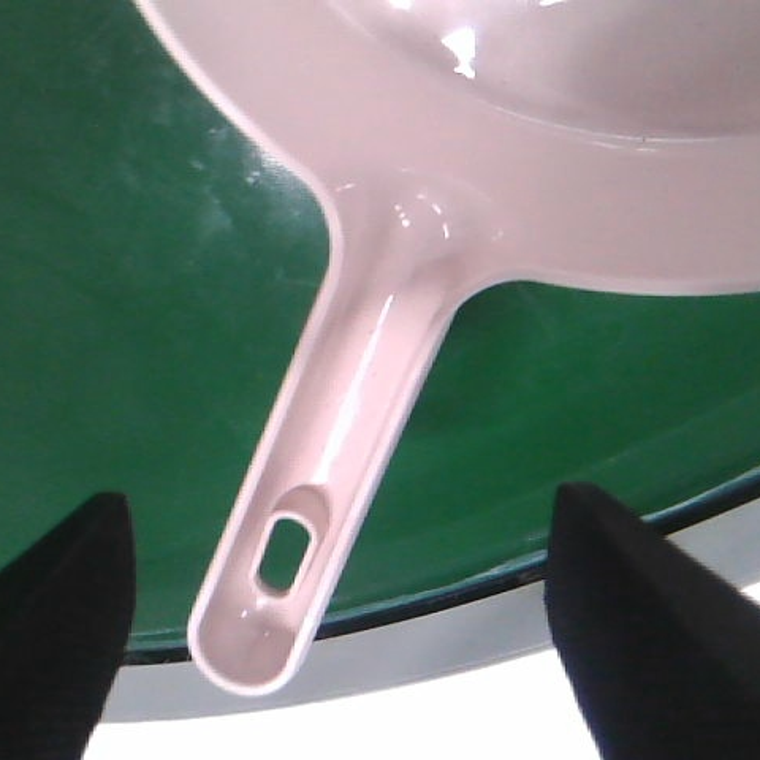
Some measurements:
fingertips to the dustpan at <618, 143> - 12.6 centimetres
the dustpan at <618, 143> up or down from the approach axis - up
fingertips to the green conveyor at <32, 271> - 20.9 centimetres
